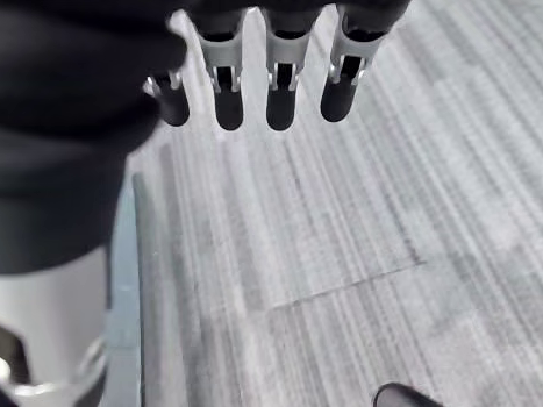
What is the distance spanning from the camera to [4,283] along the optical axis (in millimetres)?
70

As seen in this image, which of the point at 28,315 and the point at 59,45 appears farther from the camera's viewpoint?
the point at 28,315

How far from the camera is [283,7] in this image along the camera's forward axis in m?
0.079

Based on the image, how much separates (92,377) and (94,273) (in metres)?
0.034

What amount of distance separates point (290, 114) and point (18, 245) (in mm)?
141

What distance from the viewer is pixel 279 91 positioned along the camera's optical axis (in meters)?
0.169

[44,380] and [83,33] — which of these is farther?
[44,380]

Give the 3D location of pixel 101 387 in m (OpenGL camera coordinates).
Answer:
(-0.047, -0.051, -0.102)

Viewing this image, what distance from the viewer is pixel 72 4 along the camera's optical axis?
0.164ft

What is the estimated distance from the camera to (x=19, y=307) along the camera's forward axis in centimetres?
7.4

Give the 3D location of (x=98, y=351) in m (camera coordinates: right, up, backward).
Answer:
(-0.044, -0.038, -0.094)

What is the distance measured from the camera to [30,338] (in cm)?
7.9

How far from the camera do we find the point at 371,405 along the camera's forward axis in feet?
1.541

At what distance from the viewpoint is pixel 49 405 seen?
0.304ft

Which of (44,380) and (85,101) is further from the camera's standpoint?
(44,380)

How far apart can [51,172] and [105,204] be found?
14 millimetres

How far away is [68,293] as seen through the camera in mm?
78

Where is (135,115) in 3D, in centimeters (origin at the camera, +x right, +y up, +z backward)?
(-2.5, 1.6, -6.6)

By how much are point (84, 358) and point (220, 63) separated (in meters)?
0.118

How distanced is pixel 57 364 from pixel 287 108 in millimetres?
139
